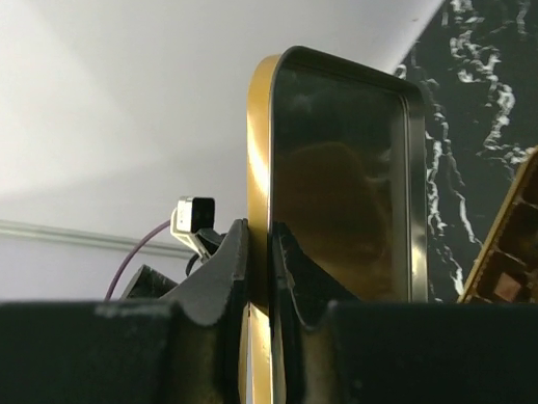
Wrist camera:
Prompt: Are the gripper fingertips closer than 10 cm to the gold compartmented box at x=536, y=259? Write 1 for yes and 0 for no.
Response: 0

